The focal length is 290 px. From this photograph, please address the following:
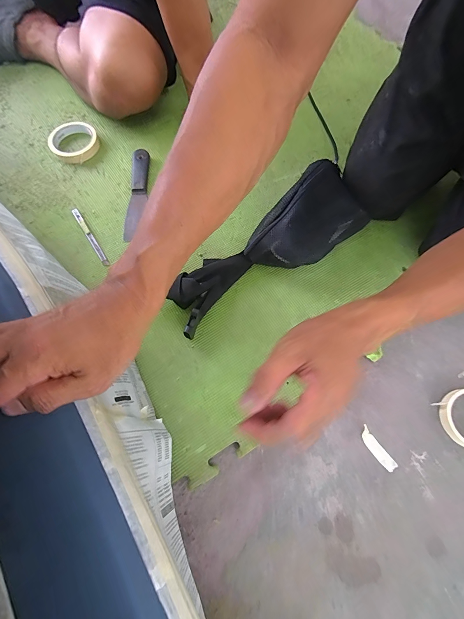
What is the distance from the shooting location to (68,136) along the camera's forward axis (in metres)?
0.606

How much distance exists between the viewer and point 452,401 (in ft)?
1.446

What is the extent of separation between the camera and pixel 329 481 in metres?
0.416

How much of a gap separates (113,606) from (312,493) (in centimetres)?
29.6

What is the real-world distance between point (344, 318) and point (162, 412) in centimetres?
29.6

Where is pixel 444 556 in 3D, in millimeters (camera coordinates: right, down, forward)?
(285, 331, 389)

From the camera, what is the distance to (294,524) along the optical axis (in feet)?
1.302

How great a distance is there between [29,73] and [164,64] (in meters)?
0.379

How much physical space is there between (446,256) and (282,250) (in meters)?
0.216

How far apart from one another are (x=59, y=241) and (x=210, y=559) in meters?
0.560

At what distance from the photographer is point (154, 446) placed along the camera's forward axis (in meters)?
0.350

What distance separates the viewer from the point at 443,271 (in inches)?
11.20

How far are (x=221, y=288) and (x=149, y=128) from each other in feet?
1.341

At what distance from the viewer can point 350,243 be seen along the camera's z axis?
526 millimetres

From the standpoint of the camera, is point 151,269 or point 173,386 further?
point 173,386

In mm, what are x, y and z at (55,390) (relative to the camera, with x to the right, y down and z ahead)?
(-136, 63, 224)

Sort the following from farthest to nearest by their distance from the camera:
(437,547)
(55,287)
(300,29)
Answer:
(437,547), (55,287), (300,29)

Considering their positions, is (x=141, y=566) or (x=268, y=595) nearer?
(x=141, y=566)

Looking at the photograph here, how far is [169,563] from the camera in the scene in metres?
0.223

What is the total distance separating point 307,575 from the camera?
1.237 feet

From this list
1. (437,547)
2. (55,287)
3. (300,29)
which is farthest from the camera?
(437,547)

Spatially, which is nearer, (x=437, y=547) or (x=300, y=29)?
(x=300, y=29)

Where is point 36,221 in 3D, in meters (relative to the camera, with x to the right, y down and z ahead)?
(-0.366, -0.165, 0.542)
